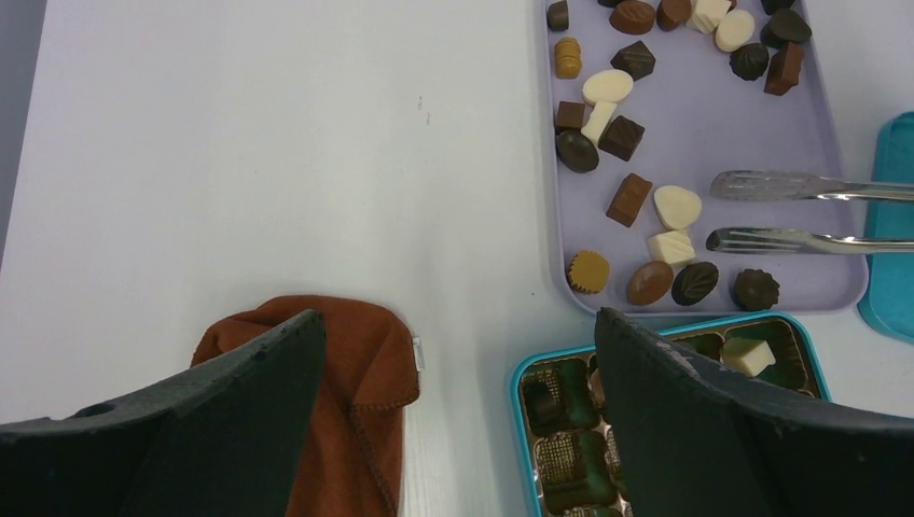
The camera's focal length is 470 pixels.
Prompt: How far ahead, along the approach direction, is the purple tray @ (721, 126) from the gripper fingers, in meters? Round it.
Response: Estimated 0.23 m.

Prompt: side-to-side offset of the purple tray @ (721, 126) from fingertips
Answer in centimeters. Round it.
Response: About 21 cm to the right, I think.

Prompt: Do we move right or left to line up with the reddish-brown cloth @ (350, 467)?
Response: Left, as far as I can tell.

